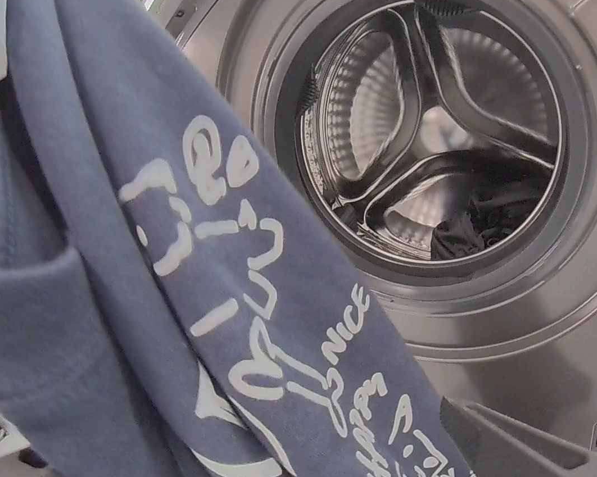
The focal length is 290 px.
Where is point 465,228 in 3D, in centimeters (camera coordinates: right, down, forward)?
(22.4, -1.4, 36.2)

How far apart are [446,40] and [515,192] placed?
28.9cm

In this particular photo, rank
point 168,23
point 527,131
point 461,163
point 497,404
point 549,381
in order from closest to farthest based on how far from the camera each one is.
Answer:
point 549,381
point 497,404
point 168,23
point 527,131
point 461,163

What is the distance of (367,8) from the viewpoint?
22.9 centimetres

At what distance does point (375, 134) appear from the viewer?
1.741 ft

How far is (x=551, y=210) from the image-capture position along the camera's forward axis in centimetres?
22.4

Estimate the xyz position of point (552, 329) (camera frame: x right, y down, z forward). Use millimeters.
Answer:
(245, 85, 219)

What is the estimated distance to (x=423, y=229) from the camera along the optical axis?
53.8cm

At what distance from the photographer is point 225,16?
0.962ft

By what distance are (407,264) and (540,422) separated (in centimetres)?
26.1

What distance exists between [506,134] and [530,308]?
1.025 feet

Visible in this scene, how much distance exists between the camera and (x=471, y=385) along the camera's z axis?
29.0 cm

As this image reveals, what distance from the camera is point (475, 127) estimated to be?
16.75 inches

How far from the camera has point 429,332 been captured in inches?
11.94

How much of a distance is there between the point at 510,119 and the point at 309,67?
341 millimetres

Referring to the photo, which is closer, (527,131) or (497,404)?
(497,404)

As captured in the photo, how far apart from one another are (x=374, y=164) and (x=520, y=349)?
41.0 cm

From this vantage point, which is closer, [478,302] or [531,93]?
[478,302]

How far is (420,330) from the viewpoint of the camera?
309 mm

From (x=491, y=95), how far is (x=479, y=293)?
0.342 metres

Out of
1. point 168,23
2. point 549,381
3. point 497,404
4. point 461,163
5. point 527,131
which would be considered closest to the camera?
point 549,381

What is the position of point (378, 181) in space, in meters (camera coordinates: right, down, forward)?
(0.156, -0.112, 0.559)

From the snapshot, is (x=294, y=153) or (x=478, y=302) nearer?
(x=478, y=302)
